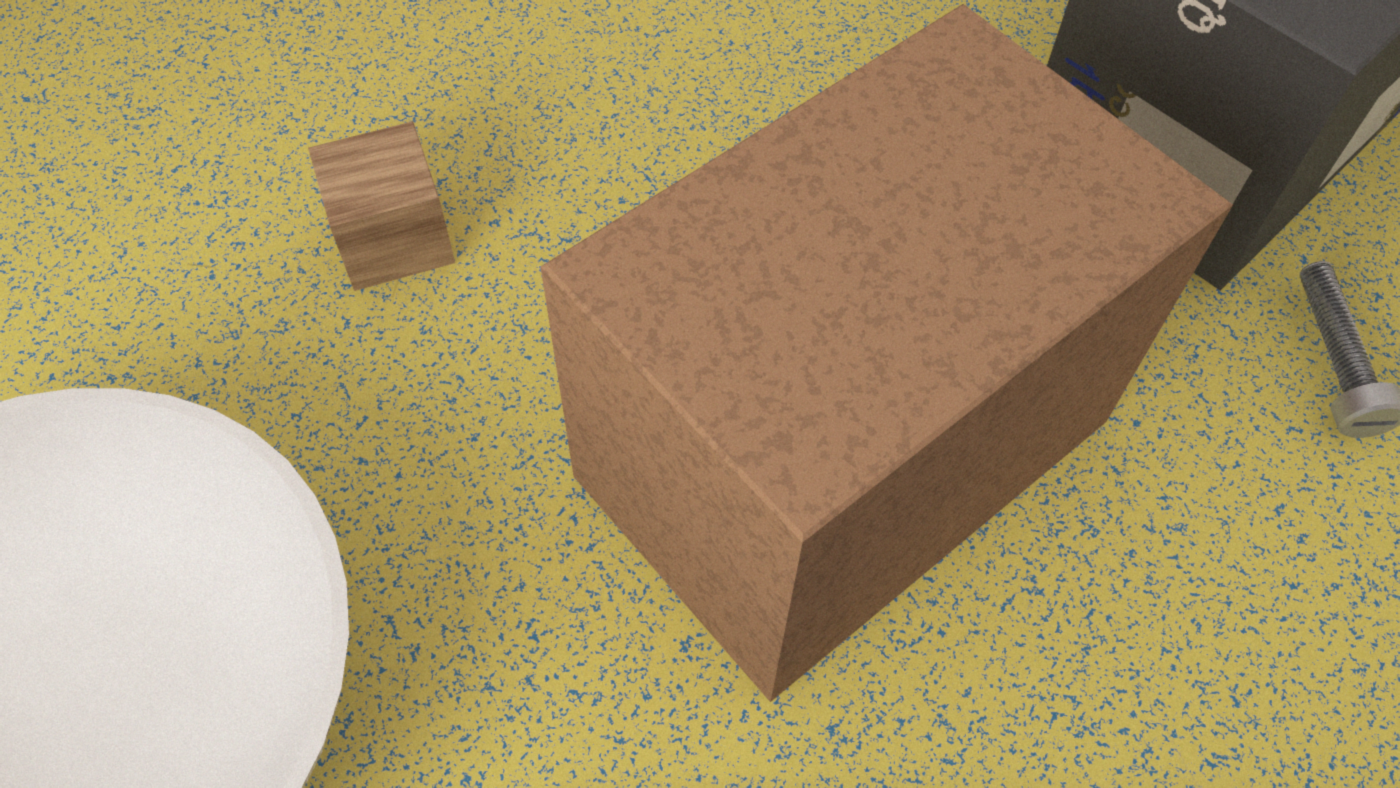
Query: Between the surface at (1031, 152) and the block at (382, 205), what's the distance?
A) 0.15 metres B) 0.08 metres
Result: A) 0.15 metres
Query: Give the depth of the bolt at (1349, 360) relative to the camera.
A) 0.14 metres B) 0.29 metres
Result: B) 0.29 metres
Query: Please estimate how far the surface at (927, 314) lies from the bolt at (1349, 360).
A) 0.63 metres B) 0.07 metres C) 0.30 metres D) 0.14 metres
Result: D) 0.14 metres
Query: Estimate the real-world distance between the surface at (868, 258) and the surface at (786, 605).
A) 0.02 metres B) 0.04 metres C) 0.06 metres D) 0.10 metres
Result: C) 0.06 metres
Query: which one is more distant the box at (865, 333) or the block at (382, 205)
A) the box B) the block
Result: B) the block
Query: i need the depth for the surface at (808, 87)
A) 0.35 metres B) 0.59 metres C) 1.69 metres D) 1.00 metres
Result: A) 0.35 metres
